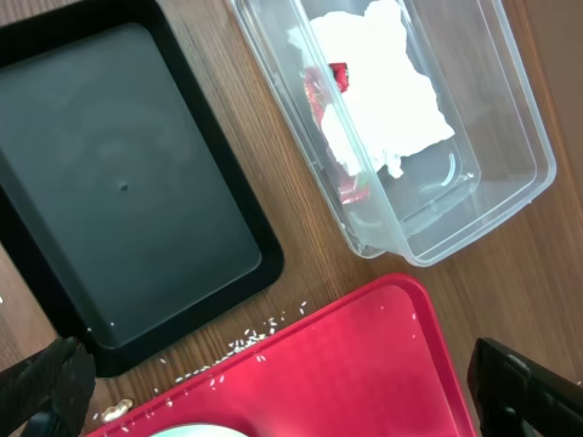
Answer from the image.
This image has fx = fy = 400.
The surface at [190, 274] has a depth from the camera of 0.360 m.
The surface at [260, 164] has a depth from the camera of 0.383 m.
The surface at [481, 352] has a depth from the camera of 0.091 m.
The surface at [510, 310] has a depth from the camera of 0.497 m.
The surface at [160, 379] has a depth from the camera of 0.354 m.
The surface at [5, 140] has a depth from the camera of 0.309 m.
